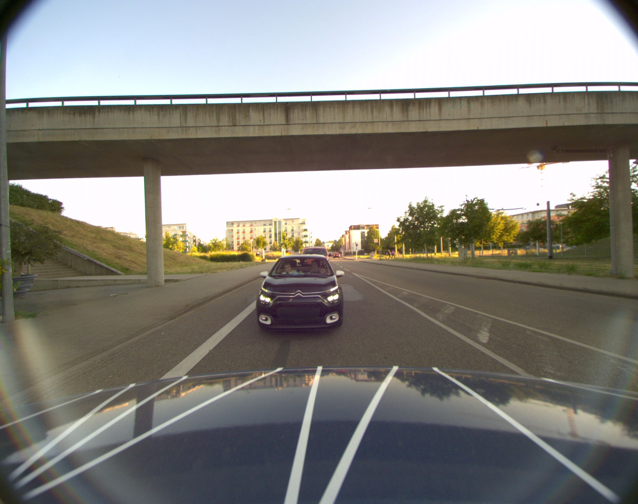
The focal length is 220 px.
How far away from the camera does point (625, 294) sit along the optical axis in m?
7.43

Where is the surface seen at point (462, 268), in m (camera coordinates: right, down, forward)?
(10.95, 1.07, 17.25)

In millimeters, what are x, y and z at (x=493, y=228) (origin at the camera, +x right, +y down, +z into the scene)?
(33563, -5021, 43421)

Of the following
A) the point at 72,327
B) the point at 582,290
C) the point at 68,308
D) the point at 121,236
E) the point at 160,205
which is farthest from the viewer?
the point at 121,236

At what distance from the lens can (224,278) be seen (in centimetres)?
1305

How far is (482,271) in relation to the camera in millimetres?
15071

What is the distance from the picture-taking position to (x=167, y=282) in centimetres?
1130

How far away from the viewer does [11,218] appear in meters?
15.2

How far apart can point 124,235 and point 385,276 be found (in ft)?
90.7

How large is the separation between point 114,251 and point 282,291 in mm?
21575

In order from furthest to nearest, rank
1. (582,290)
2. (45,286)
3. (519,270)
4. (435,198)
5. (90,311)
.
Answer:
(435,198) → (519,270) → (45,286) → (582,290) → (90,311)

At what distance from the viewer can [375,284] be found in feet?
35.4

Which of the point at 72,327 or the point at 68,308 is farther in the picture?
the point at 68,308

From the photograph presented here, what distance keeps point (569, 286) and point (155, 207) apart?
1740 cm

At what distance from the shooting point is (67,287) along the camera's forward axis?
1126cm

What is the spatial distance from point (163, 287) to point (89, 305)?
314 centimetres

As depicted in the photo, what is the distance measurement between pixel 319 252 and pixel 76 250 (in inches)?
648

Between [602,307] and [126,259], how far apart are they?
25818 millimetres

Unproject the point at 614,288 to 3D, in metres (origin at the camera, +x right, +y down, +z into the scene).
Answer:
(10.72, 1.25, 8.17)

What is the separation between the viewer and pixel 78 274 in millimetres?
14132

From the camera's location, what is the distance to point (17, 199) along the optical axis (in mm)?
17355

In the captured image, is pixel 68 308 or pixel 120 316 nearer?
pixel 120 316

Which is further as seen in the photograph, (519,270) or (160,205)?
(519,270)
